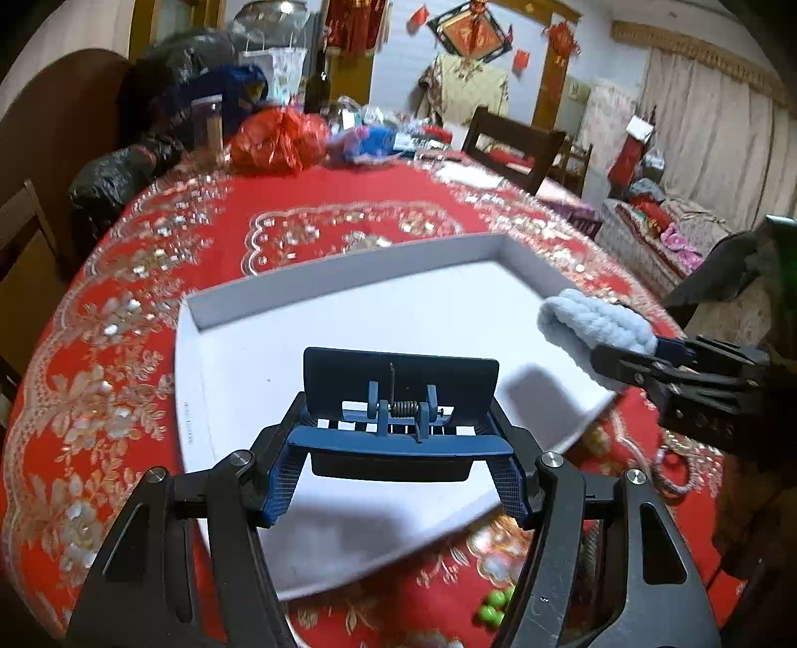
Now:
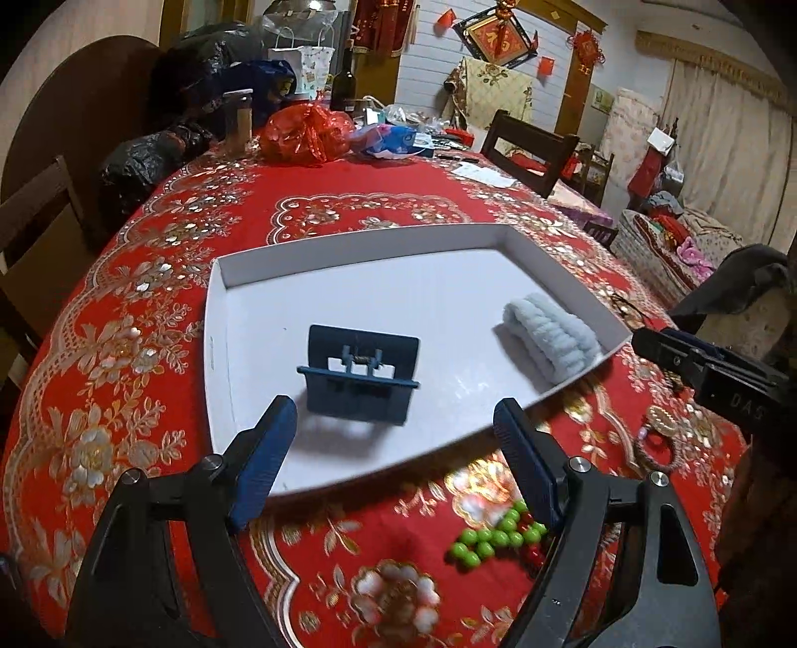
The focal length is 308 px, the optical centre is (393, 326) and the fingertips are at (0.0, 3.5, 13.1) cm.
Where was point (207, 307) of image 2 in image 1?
[177, 356]
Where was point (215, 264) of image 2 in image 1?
[185, 302]
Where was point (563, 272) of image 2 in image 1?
[566, 283]
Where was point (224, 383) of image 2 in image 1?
[205, 447]
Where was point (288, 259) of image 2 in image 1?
[266, 292]
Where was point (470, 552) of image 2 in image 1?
[499, 613]
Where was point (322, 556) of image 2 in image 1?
[343, 635]
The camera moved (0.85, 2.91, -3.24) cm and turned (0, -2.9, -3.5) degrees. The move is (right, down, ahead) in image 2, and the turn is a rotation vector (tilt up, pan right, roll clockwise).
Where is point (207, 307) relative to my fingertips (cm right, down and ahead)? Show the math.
Same point in image 1: (177, 356)
Lens distortion: too large to triangulate
Depth ≈ 19.2 cm
Right of the camera ≈ -13.4 cm
Down from the camera ≈ -1.4 cm
Offset = (right, down, depth) - fingertips = (-13.4, -1.4, 19.2) - (0.0, 3.5, 13.1) = (-13.4, -4.9, 6.1) cm
If I closed now, would that point be between the fingertips? no
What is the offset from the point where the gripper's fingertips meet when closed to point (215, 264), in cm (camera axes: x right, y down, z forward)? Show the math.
Same point in image 1: (185, 302)
Lens distortion: too large to triangulate
Depth ≈ 23.1 cm
Right of the camera ≈ -15.4 cm
Down from the camera ≈ -5.4 cm
Offset = (right, down, depth) - fingertips = (-15.4, -5.4, 23.1) - (0.0, 3.5, 13.1) = (-15.4, -8.9, 10.0) cm
If I closed now, would that point be between the fingertips? no
